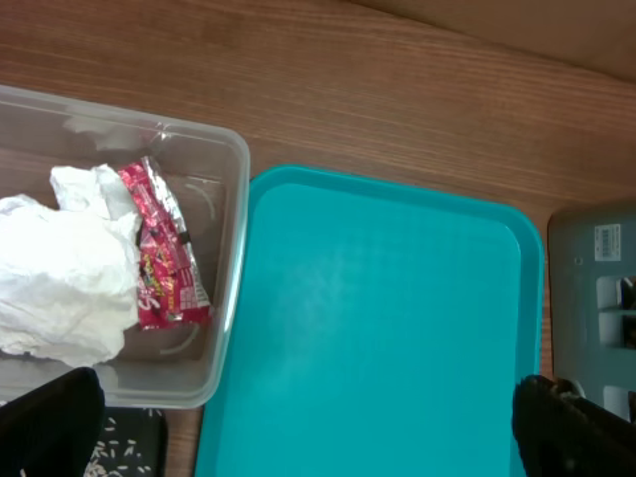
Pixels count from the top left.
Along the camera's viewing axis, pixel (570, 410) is 0.077 meters out.
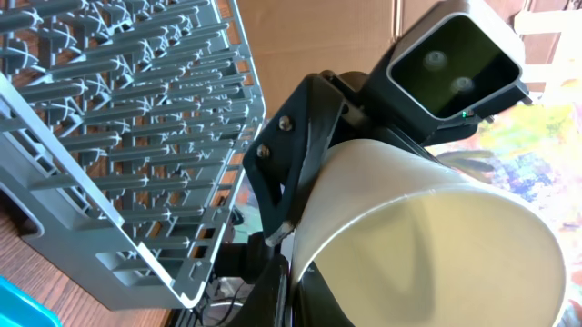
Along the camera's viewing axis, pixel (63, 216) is 0.249 meters out.
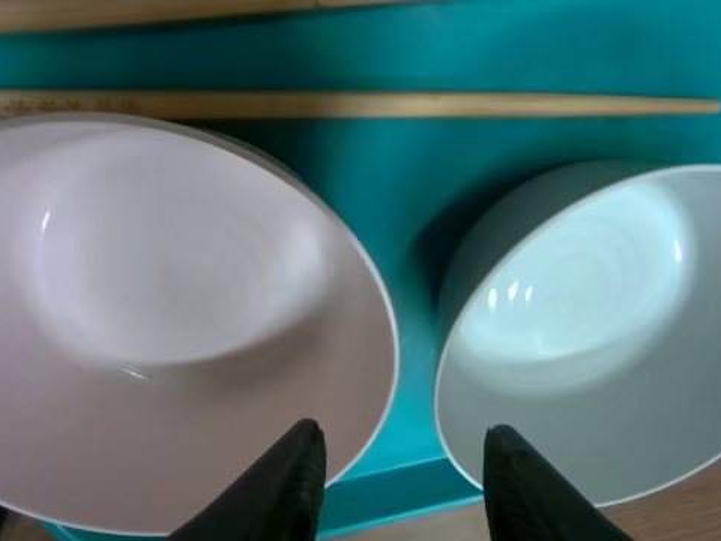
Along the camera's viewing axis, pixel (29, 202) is 0.136 meters out.
